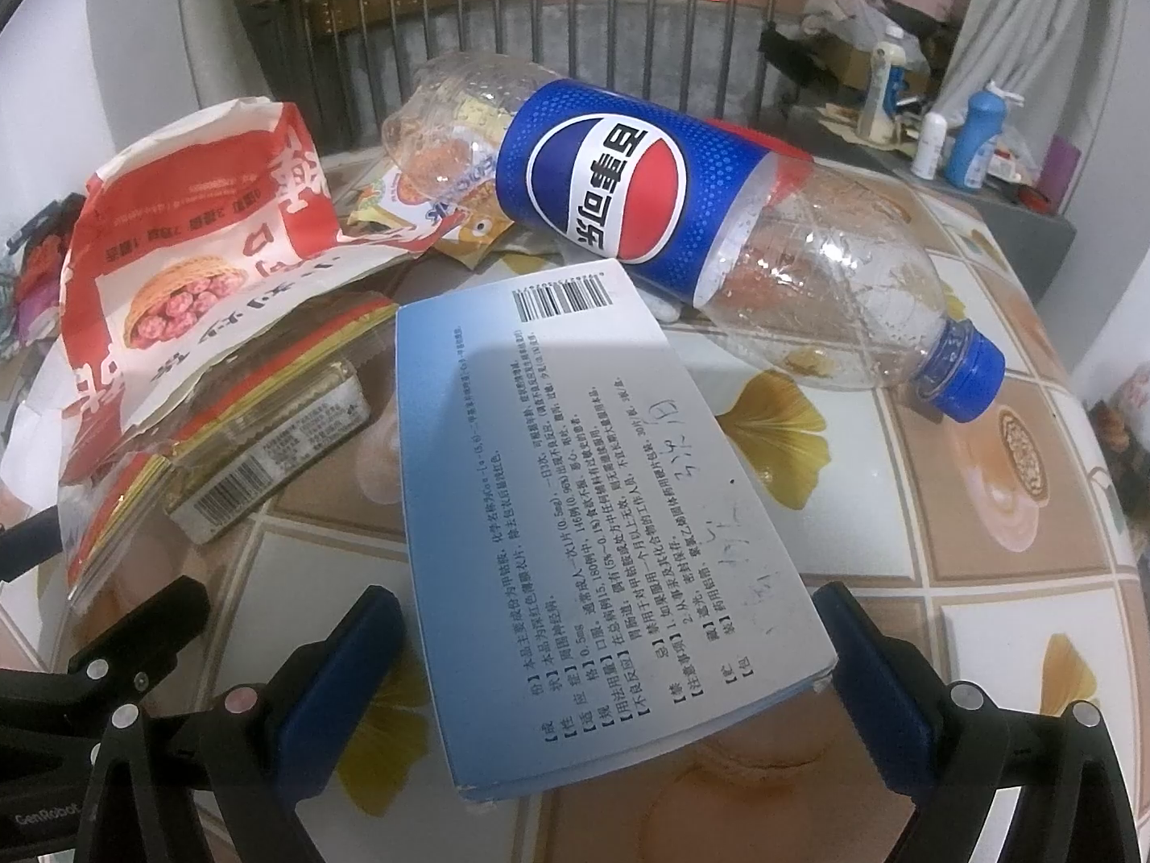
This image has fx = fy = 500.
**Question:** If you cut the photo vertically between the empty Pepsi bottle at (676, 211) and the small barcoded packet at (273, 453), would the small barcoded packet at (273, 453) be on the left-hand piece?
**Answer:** Yes.

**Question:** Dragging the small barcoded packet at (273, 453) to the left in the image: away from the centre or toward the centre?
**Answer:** Away from the centre.

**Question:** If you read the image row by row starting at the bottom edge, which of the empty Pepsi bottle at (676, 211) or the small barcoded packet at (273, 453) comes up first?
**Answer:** The small barcoded packet.

